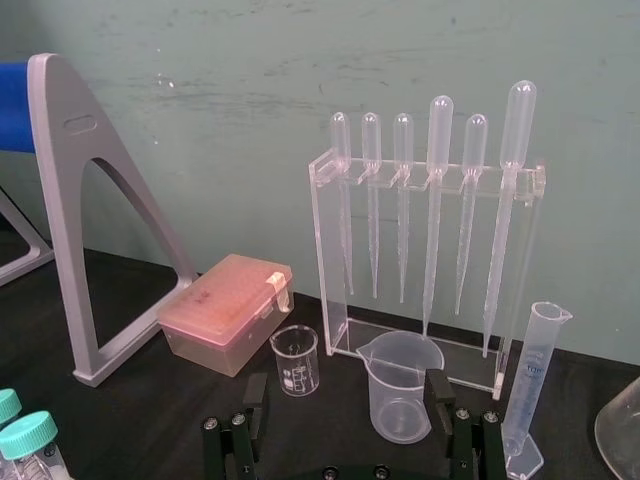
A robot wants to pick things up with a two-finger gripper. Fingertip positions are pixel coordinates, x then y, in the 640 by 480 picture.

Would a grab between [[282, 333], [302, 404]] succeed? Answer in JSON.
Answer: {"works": true}

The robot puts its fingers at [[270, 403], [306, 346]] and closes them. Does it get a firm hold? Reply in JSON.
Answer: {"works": false, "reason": "blocked"}

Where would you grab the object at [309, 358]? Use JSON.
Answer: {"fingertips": [[266, 341], [329, 393]]}

